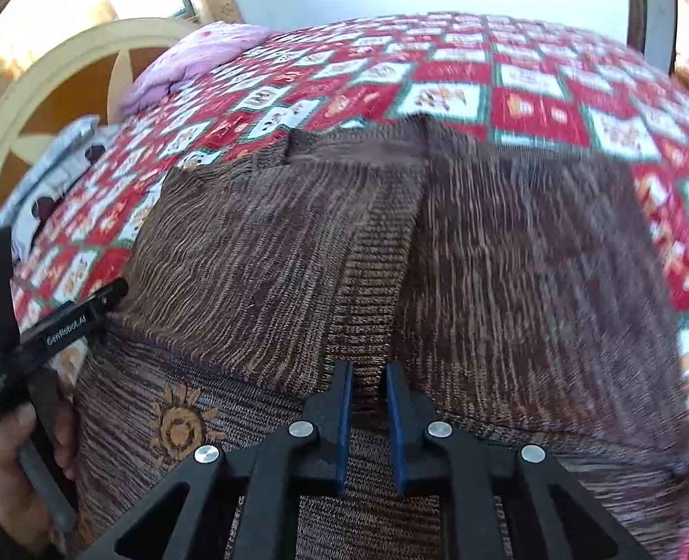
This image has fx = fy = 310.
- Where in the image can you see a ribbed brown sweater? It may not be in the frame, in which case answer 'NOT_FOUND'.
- x=272, y=256
